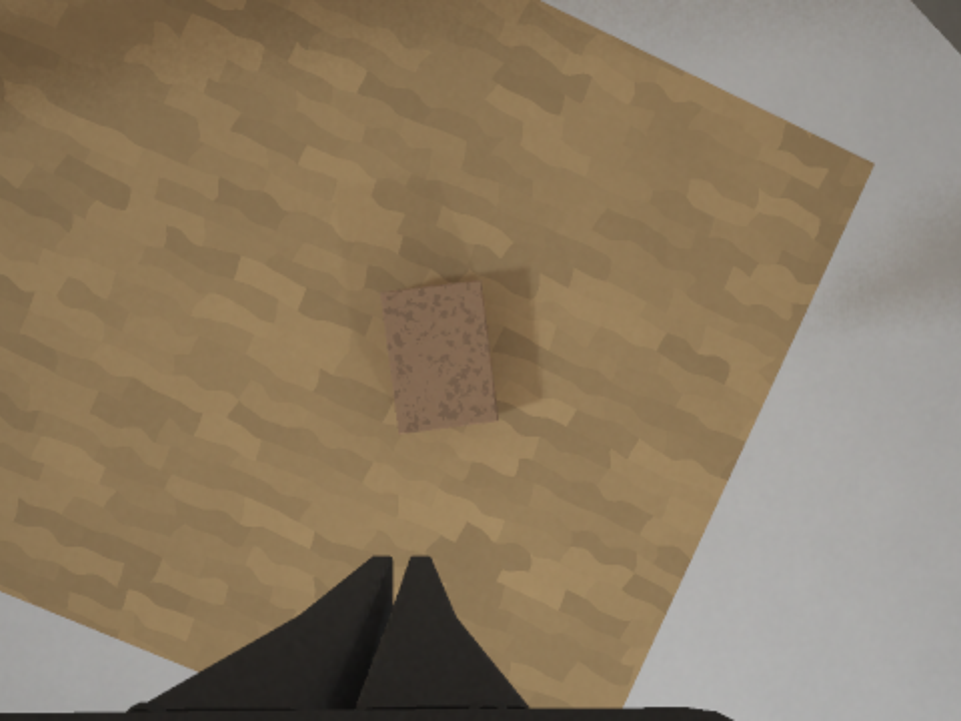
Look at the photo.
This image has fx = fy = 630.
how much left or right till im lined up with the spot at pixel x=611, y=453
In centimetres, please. Right 8.7 centimetres
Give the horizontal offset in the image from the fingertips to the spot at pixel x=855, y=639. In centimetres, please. Right 22.4 centimetres
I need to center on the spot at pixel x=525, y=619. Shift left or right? Right
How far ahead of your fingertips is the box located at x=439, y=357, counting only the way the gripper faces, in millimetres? 174 millimetres
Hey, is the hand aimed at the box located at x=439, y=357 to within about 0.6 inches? No
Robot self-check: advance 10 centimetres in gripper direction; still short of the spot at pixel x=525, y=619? Yes
